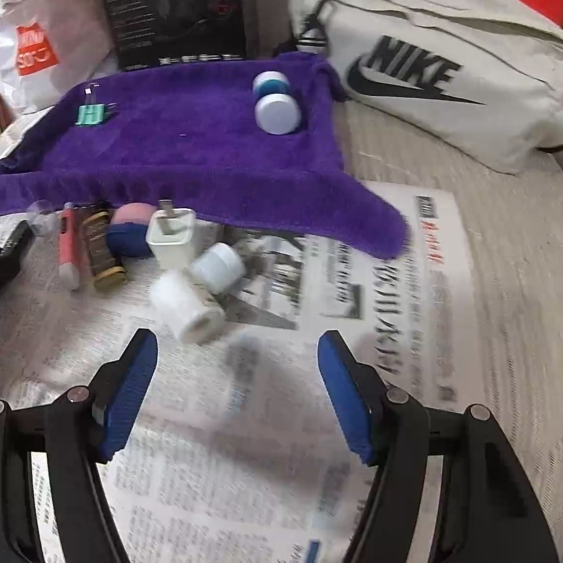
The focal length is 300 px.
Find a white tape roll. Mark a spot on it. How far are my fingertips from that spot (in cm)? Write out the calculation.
Where the fingertips would meet: pixel (240, 340), depth ~ 12.9 cm
White tape roll: pixel (183, 303), depth ~ 14.5 cm
Forward = object depth - fingertip depth = 14.5 - 12.9 = 1.6 cm
Right of the fingertips ~ -2.8 cm
Down from the fingertips ~ -1.4 cm
Distance = sqrt(forward**2 + right**2 + down**2) = sqrt(1.6**2 + (-2.8)**2 + (-1.4)**2) = 3.5 cm
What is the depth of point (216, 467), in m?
0.12
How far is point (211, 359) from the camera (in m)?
0.15
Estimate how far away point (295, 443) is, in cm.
12.1
